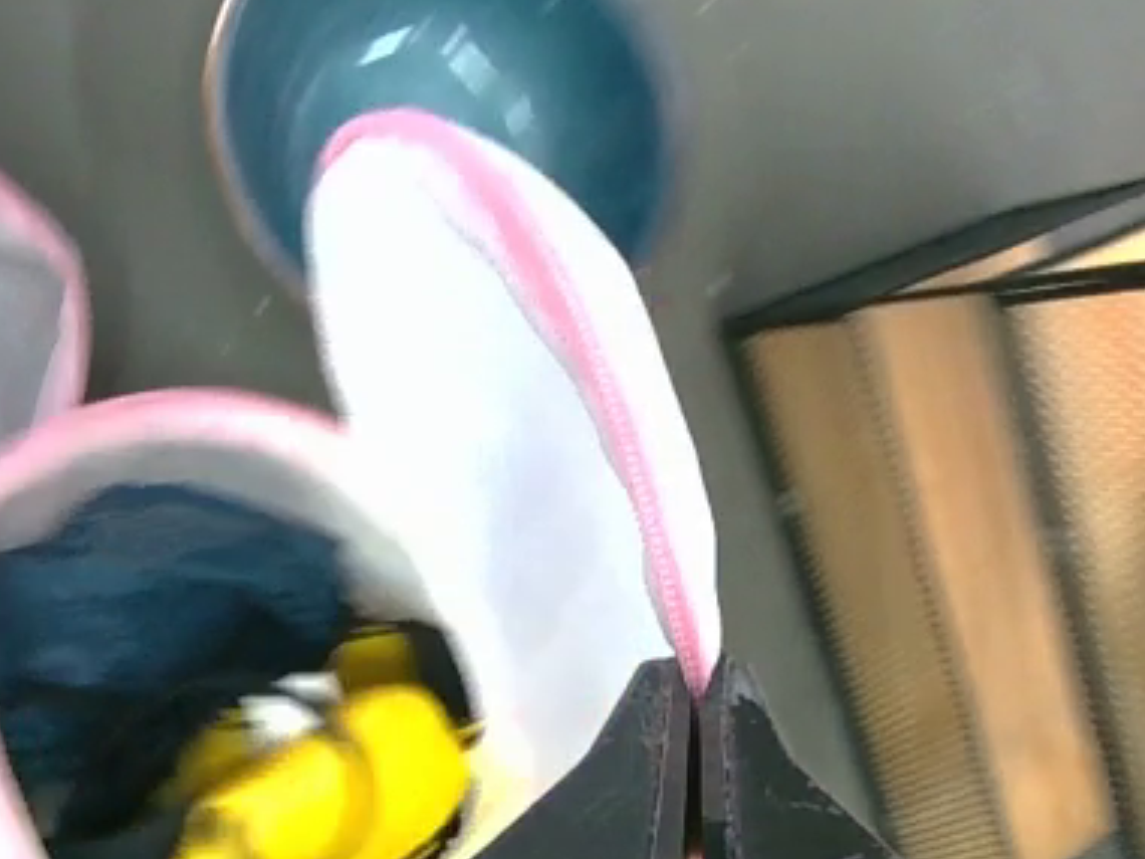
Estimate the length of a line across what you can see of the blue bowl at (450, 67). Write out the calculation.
True span: about 13.3 cm
Edge pixels: (205, 78), (651, 59)
Apparent span = sqrt((651 - 205)^2 + (78 - 59)^2) = 446 px
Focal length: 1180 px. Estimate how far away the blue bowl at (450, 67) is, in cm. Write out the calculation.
Distance from the camera = focal length * true span / apparent span = 1180 * 13.3 / 446 = 35.2 cm
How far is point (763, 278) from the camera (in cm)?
46.6
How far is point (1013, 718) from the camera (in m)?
0.407
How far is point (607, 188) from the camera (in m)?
0.389
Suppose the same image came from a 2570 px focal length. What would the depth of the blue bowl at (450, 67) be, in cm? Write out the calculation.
Distance from the camera = focal length * true span / apparent span = 2570 * 13.3 / 446 = 76.6 cm
